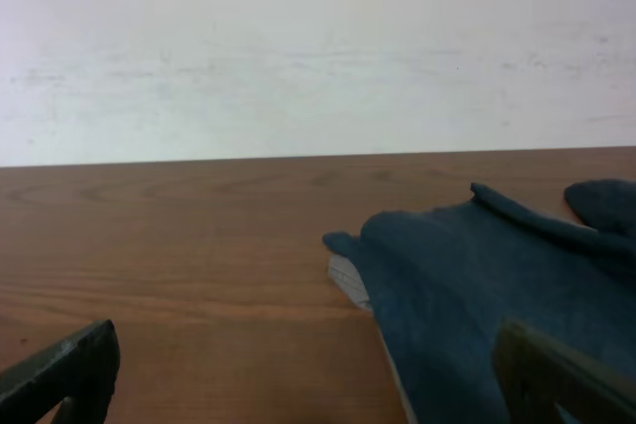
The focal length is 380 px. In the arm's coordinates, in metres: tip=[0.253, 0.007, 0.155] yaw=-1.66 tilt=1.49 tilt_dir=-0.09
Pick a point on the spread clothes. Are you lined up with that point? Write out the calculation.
Spread clothes: at (495, 283)
Going straight down, the gripper lands: below the image
Error right in the image ≈ 0.145 m
Error up in the image ≈ 0.175 m
Image right, in the arm's axes = (cos(yaw), sin(yaw)) = (cos(-1.66), sin(-1.66)) = (-0.089, -0.996)
Image up, in the arm's axes = (-sin(yaw), cos(yaw)) = (0.996, -0.089)
Move = error right · image right + error up · image up = 0.145 · (-0.089, -0.996) + 0.175 · (0.996, -0.089) = (0.161, -0.160) m
Goal = tip + move = (0.253, 0.007) + (0.161, -0.160) = (0.414, -0.153) m
Length of the move = √(0.161² + (-0.160)²) = 0.227 m
Lined up (within 0.02 m)? 0.227 ≥ 0.02, so no
